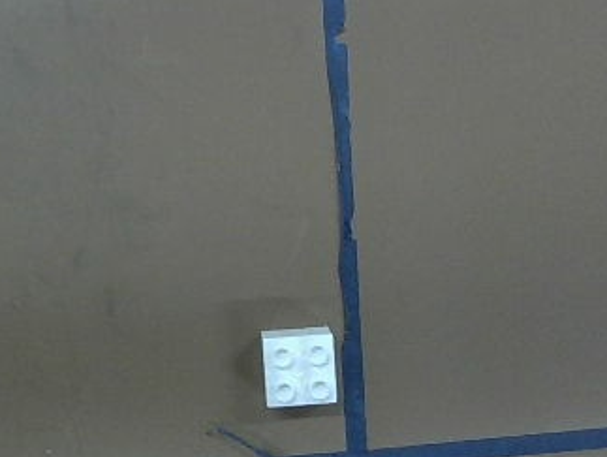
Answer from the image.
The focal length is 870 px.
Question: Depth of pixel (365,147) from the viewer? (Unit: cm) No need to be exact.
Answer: 41 cm.

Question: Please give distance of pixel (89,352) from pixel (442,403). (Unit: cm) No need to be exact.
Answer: 17 cm.

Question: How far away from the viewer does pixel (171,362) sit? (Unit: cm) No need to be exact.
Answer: 40 cm.

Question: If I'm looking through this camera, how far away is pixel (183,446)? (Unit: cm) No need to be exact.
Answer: 41 cm.

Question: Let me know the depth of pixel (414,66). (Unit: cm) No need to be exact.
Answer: 41 cm.

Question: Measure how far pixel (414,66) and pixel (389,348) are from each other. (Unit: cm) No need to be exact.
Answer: 13 cm.

